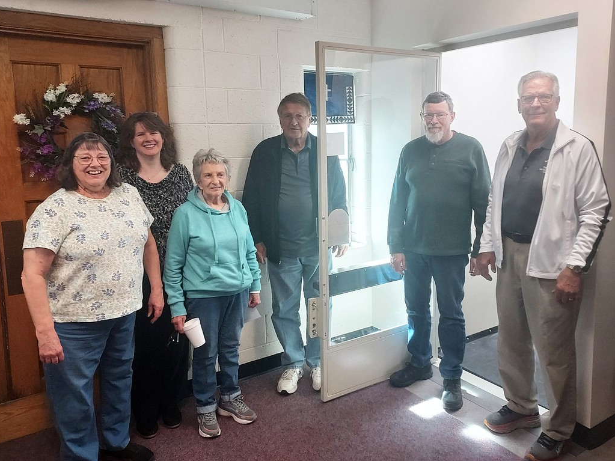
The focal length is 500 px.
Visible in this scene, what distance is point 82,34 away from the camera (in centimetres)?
234

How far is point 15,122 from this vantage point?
2.25 meters

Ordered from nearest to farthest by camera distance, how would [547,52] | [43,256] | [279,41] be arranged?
1. [43,256]
2. [279,41]
3. [547,52]

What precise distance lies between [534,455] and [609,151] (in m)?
1.35

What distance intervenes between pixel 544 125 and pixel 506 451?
1.46 metres

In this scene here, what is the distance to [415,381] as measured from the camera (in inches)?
116

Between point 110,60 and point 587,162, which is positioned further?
point 110,60

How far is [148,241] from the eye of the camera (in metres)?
2.22

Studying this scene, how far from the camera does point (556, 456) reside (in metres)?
2.20

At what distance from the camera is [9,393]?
2454mm

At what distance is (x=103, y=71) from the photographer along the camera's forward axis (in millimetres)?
2471

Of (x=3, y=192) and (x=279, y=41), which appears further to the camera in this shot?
(x=279, y=41)

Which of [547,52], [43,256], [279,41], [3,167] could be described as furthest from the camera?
[547,52]

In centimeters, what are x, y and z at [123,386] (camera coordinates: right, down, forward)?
(-79, 68, 219)

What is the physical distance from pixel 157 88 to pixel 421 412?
2142 mm

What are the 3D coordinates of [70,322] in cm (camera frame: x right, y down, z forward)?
(-90, 35, 193)

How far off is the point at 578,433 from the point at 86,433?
7.07ft

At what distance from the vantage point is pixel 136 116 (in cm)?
236

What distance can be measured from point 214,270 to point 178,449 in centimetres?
85

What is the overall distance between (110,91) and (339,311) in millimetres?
1662

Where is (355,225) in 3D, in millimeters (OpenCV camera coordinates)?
(271, -27, 2835)

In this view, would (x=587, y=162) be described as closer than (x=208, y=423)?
Yes

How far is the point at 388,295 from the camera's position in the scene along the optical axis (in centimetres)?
304
